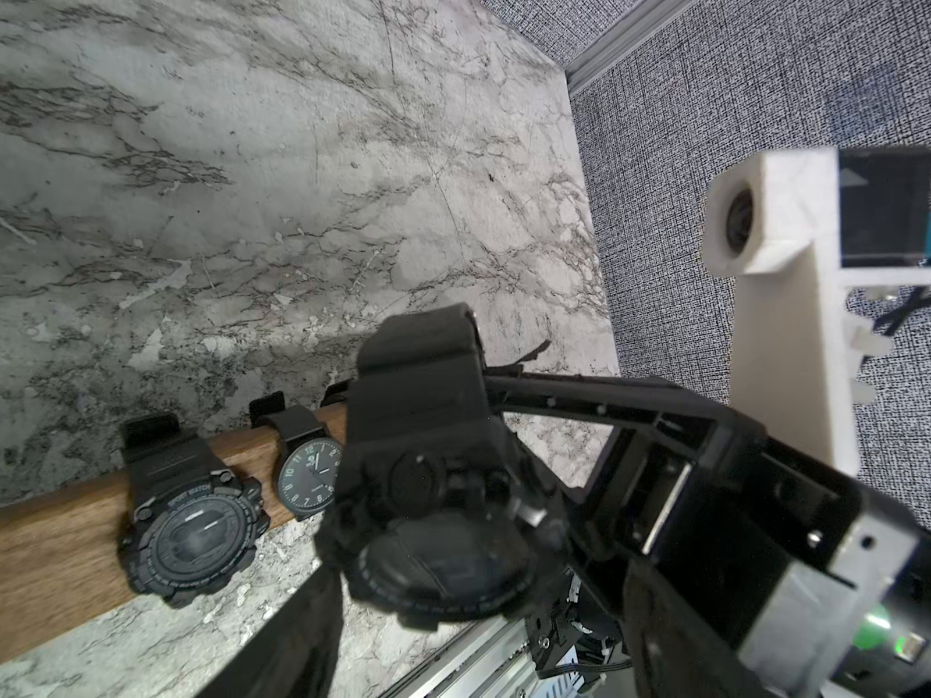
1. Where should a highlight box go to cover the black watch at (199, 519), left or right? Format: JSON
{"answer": "left"}
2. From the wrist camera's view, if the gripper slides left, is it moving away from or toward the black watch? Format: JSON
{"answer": "toward"}
